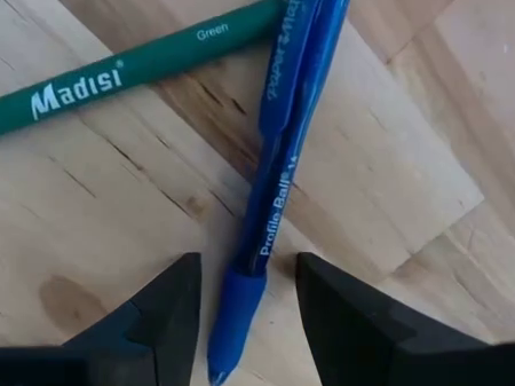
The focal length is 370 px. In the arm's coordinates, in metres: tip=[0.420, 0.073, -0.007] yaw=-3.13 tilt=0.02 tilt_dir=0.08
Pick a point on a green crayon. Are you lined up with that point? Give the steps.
Green crayon: at (102, 83)
Going straight down, the gripper lands at: (253, 268)
Offset right in the image ≈ -0.036 m
Offset up in the image ≈ 0.052 m
Image right, in the arm's axes = (cos(yaw), sin(yaw)) = (cos(-3.13), sin(-3.13)) = (-1.000, -0.012)
Image up, in the arm's axes = (-sin(yaw), cos(yaw)) = (0.012, -1.000)
Move = offset right * image right + offset up * image up = -0.036 * (-1.000, -0.012) + 0.052 * (0.012, -1.000) = (0.037, -0.052) m
Goal = tip + move = (0.420, 0.073) + (0.037, -0.052) = (0.457, 0.021) m
Distance to move = sqrt(0.037^2 + (-0.052)^2) = 0.064 m
Lined up (within 0.02 m)? 0.064 >= 0.02, so no
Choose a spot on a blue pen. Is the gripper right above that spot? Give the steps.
Blue pen: at (275, 194)
Going straight down, the gripper lands at: (253, 268)
Offset right in the image ≈ 0.004 m
Offset up in the image ≈ 0.026 m
Image right, in the arm's axes = (cos(yaw), sin(yaw)) = (cos(-3.13), sin(-3.13)) = (-1.000, -0.012)
Image up, in the arm's axes = (-sin(yaw), cos(yaw)) = (0.012, -1.000)
Move = offset right * image right + offset up * image up = 0.004 * (-1.000, -0.012) + 0.026 * (0.012, -1.000) = (-0.004, -0.026) m
Goal = tip + move = (0.420, 0.073) + (-0.004, -0.026) = (0.416, 0.047) m
Distance to move = sqrt((-0.004)^2 + (-0.026)^2) = 0.026 m
Lined up (within 0.02 m)? 0.026 >= 0.02, so no
